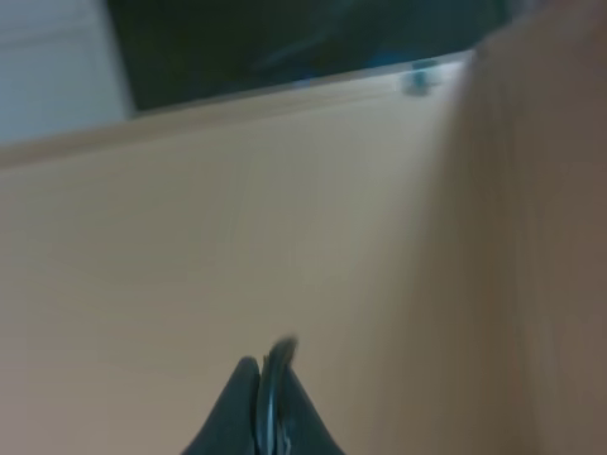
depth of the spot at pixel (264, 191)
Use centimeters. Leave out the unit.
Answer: 62.7
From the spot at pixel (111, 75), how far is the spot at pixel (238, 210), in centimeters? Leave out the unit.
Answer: 90.4
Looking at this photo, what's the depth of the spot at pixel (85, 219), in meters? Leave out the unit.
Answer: 0.546
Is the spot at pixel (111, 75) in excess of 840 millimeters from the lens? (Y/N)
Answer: Y
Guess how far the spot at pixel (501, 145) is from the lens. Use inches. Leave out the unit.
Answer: 28.5
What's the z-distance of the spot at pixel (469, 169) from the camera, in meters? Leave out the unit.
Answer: 0.743
